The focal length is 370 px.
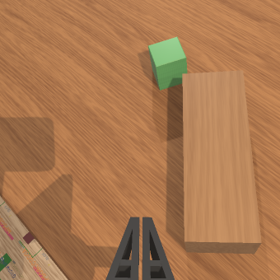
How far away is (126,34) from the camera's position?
409 millimetres

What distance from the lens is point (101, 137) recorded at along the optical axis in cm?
35.1

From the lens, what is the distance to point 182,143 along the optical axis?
33.6 centimetres

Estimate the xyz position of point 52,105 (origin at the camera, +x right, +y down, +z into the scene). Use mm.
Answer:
(-91, -36, 379)

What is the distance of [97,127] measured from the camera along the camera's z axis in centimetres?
35.8

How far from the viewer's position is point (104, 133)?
0.353 m

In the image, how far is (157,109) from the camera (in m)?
0.357

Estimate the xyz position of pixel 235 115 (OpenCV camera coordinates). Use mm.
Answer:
(77, -20, 298)

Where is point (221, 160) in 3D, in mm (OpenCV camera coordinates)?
(62, 15, 282)

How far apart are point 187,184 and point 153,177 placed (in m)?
0.053

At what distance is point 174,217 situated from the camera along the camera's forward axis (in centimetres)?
30.5

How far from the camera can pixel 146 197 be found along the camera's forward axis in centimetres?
31.7

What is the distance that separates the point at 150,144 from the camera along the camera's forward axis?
34.0cm
